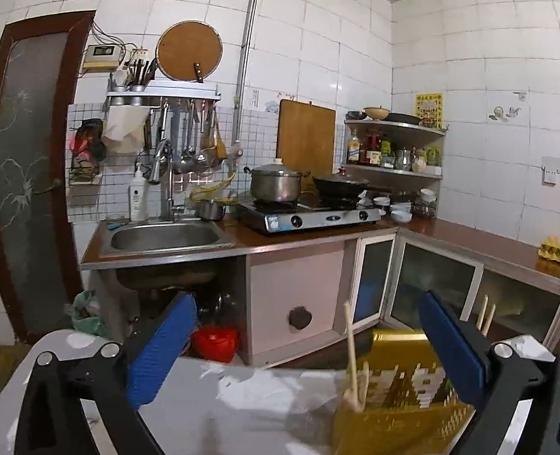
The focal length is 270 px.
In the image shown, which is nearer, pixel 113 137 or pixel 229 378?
pixel 229 378

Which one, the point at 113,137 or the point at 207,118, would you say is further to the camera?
the point at 207,118

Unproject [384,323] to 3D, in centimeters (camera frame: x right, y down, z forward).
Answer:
(65.7, 62.5, 157.6)

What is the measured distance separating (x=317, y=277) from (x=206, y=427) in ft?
3.504

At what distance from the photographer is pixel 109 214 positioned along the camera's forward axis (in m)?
1.219

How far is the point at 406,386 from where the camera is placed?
273 millimetres

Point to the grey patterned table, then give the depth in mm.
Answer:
[240, 421], 298 mm

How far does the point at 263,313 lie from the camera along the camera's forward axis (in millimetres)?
1176

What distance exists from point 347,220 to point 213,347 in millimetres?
895

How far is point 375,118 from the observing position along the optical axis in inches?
64.94

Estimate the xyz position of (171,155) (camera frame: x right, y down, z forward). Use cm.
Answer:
(-52.2, -33.7, 118.8)

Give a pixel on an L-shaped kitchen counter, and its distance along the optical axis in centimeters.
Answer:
(460, 241), 118.8 centimeters

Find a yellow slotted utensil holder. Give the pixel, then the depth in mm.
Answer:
(394, 421), 201 mm

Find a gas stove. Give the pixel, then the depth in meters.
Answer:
(306,215), 1.197 meters

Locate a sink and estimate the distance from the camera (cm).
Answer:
(166, 239), 102.7 cm

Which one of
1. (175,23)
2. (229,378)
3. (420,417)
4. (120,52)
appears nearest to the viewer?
(420,417)

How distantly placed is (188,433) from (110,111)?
4.048ft

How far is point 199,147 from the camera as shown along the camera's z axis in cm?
133.5

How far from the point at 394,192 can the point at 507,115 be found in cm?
108.8

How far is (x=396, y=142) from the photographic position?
1845mm

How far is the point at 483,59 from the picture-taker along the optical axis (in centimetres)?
120.3

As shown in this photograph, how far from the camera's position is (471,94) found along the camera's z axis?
54.05 inches
